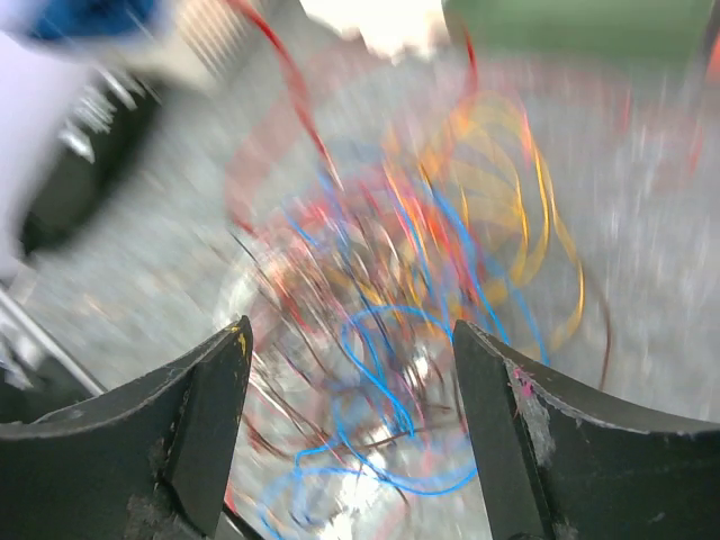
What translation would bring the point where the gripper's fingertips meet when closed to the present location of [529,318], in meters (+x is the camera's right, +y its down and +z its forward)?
(0.129, 0.015, 0.177)

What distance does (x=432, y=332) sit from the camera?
349 millimetres

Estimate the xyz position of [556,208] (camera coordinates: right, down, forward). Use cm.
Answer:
(15.6, -4.9, 34.4)

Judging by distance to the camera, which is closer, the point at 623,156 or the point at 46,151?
the point at 623,156

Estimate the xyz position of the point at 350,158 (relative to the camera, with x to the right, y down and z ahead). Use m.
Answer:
(-0.008, -0.114, 0.444)

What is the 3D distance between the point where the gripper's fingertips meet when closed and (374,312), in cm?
22.4

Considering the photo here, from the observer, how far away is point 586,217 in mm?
333

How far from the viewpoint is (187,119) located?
0.575 meters

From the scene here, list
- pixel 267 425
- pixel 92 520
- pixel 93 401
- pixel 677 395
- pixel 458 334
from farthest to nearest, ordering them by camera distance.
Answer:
pixel 267 425 → pixel 677 395 → pixel 458 334 → pixel 93 401 → pixel 92 520

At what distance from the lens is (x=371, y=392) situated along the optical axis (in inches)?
13.85

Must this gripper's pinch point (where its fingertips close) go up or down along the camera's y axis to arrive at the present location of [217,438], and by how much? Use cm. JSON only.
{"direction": "down", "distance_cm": 2.2}

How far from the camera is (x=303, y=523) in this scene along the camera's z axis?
1.121 feet

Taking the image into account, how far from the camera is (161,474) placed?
0.263ft

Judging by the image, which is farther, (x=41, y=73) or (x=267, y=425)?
(x=41, y=73)

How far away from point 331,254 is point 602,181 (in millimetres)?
232

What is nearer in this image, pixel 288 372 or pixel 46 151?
pixel 288 372

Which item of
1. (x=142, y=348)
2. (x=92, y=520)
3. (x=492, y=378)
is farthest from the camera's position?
(x=142, y=348)

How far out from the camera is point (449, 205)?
1.253 ft

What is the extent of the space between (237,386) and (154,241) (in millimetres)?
448

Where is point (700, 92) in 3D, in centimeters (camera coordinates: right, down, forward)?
(25.9, -13.5, 32.9)

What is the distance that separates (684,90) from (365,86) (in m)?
0.284

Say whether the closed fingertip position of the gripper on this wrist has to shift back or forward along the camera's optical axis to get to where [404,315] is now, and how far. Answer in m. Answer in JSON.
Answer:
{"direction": "forward", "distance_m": 0.212}

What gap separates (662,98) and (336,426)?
0.365 meters

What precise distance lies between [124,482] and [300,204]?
0.396 m

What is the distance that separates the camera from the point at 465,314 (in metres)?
0.345

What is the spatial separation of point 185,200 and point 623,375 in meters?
0.474

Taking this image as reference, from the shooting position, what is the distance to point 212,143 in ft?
1.769
